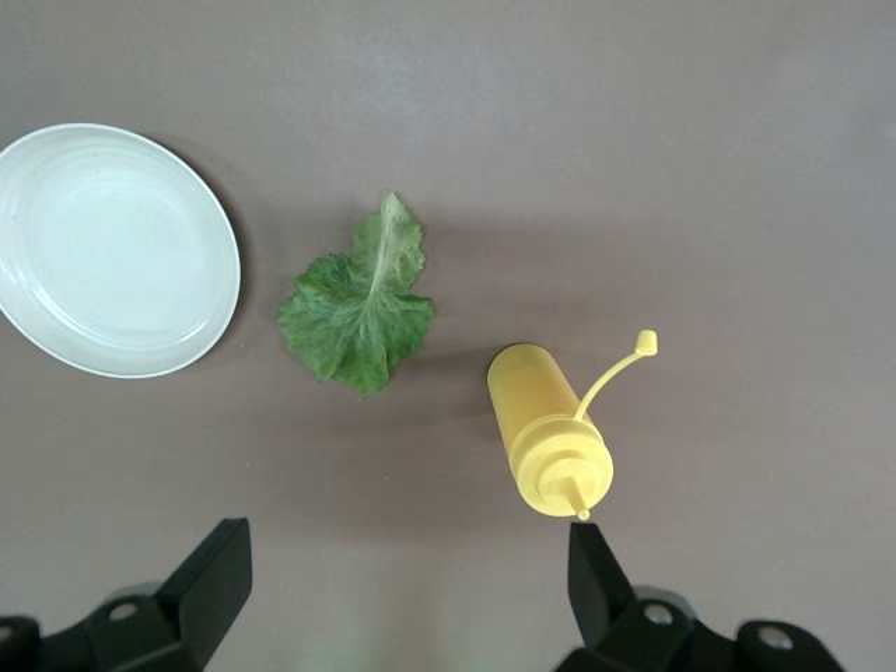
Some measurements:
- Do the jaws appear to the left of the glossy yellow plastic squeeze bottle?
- Yes.
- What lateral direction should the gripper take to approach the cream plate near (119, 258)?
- Left.
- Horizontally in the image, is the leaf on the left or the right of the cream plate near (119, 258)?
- Right.
